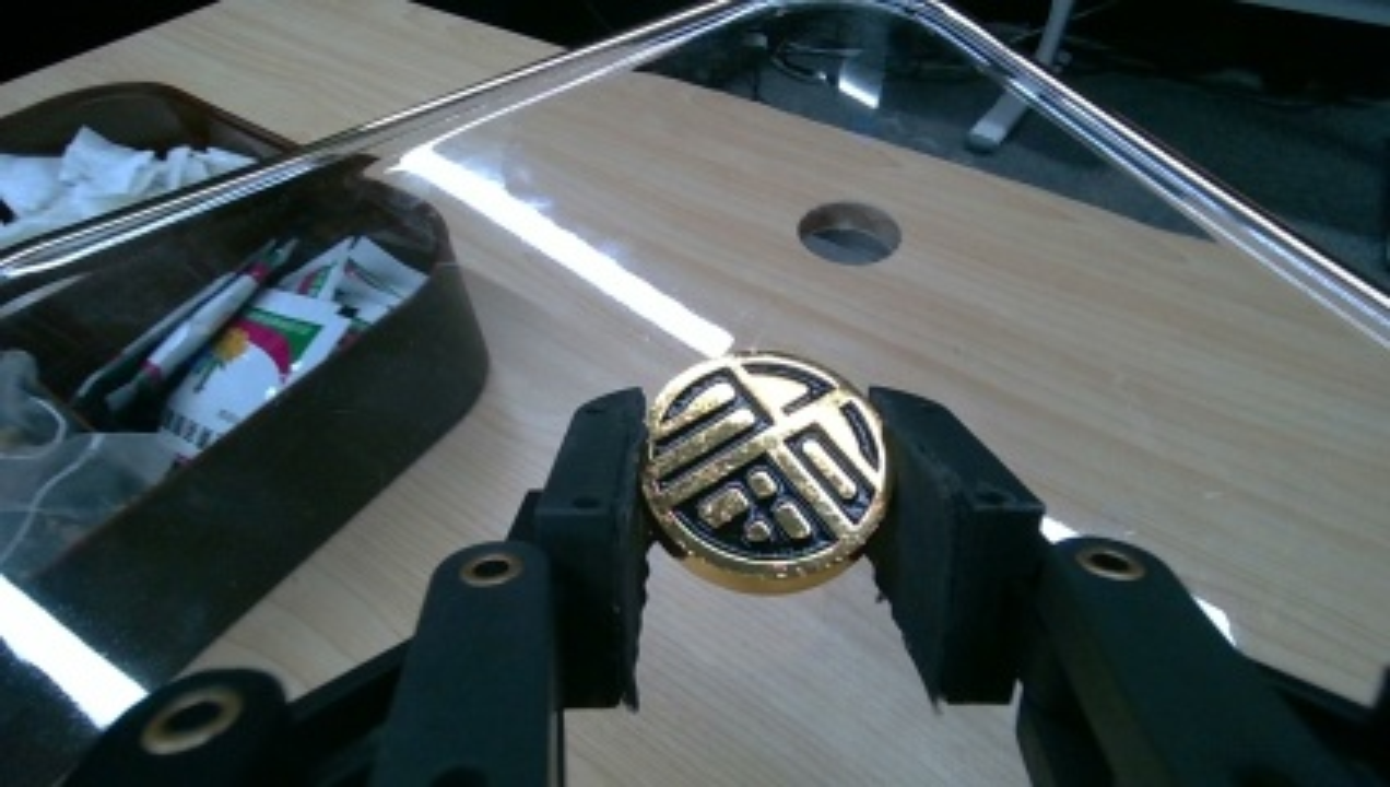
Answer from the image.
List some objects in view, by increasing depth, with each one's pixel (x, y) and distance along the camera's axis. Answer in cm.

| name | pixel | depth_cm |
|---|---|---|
| dark brown tray | [155, 582] | 19.7 |
| clear plastic bag | [60, 480] | 19.8 |
| pen | [267, 260] | 27.1 |
| white sachet | [181, 165] | 31.1 |
| white sachet | [218, 159] | 31.8 |
| white tissue | [93, 175] | 32.2 |
| white sachet | [93, 162] | 32.9 |

